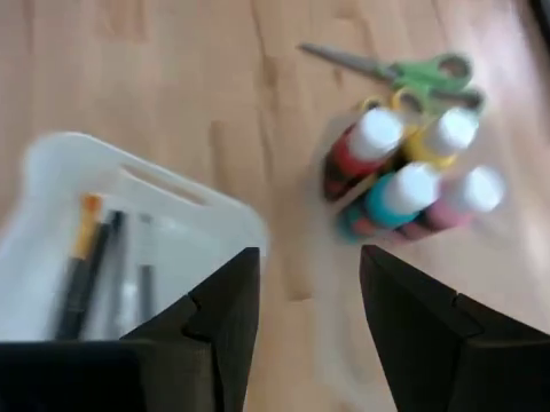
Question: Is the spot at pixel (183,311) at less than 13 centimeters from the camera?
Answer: yes

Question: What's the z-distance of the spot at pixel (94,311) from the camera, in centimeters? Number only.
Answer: 25.8

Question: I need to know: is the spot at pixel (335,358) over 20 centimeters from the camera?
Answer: yes

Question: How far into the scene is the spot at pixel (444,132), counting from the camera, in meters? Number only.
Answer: 0.240

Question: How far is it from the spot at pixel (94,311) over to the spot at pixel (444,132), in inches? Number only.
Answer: 10.4

